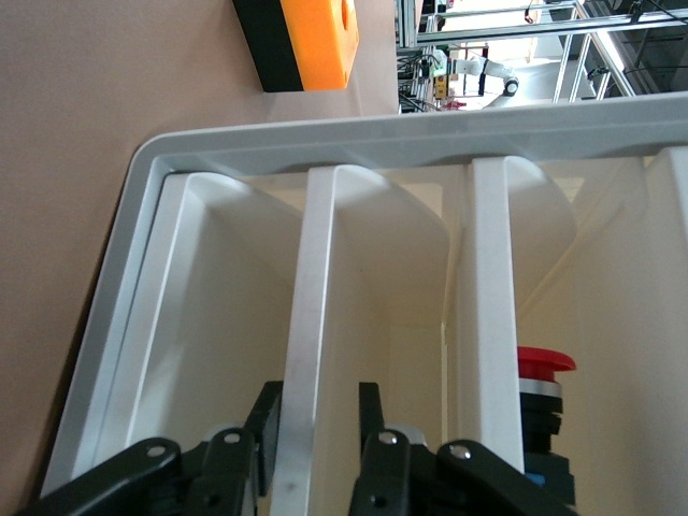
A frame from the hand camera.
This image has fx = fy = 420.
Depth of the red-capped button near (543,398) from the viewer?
Roughly 15.1 cm from the viewpoint.
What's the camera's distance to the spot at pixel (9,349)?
Roughly 13.3 cm.
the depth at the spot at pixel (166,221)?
I'd say 17.4 cm.
